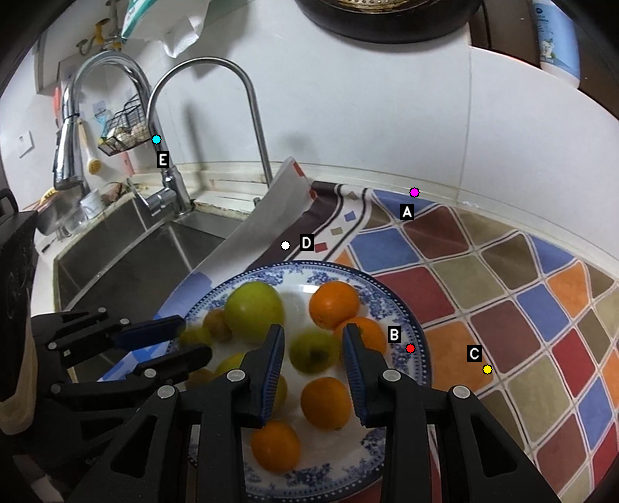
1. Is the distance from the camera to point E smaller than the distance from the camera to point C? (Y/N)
N.
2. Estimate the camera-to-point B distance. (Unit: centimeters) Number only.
16.5
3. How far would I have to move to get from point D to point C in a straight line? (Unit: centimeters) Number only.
25.9
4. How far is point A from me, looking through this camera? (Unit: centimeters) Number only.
27.5
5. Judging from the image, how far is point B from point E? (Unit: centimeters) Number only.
51.2
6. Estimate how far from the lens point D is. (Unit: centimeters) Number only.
29.5
